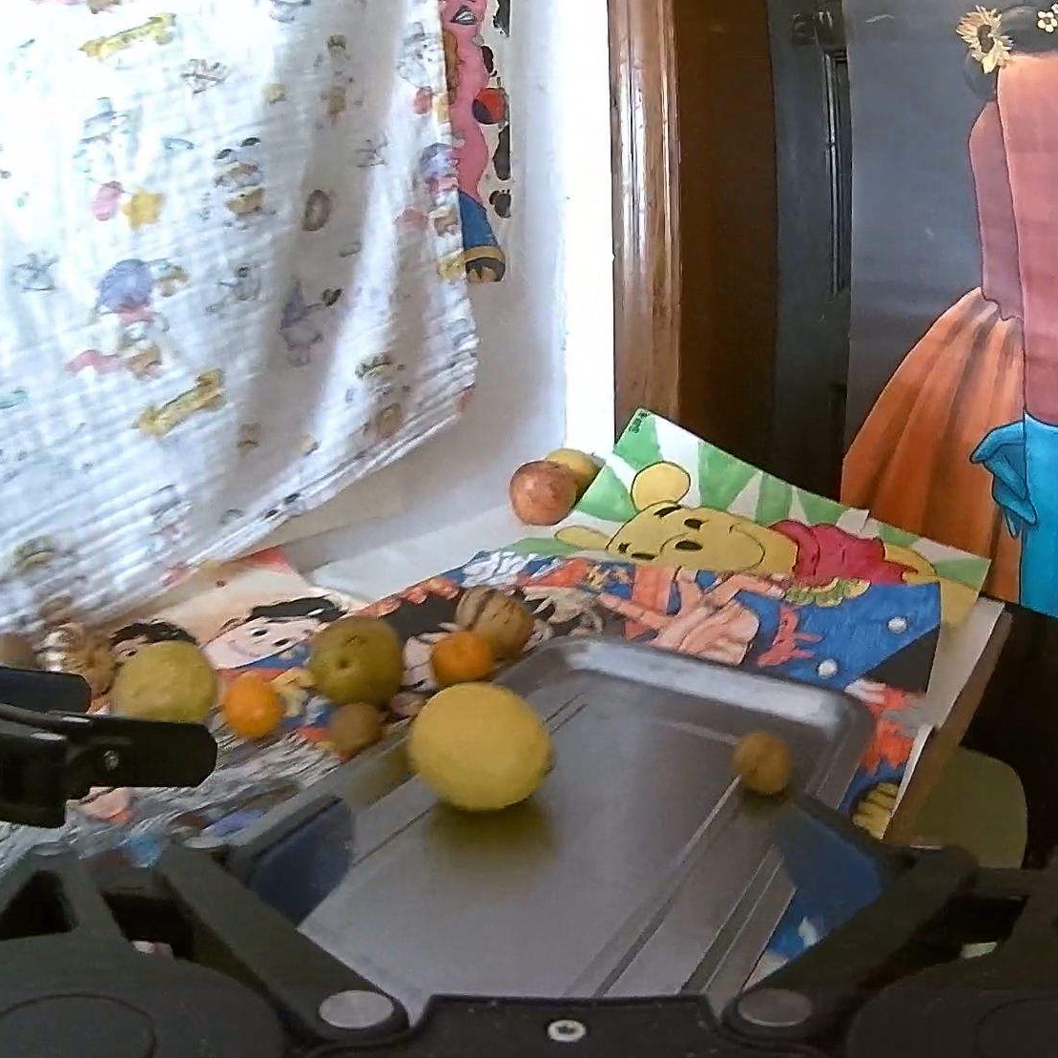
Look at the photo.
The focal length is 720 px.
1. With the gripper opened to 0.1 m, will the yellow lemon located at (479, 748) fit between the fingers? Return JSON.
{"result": true}
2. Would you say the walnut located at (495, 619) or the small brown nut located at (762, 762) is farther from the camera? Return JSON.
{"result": "walnut"}
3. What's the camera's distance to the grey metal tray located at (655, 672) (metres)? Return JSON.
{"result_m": 0.41}
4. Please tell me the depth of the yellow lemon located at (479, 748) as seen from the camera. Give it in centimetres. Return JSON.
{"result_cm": 29}
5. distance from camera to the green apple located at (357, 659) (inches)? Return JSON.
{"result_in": 14}
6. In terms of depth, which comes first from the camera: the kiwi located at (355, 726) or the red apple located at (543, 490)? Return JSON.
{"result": "kiwi"}
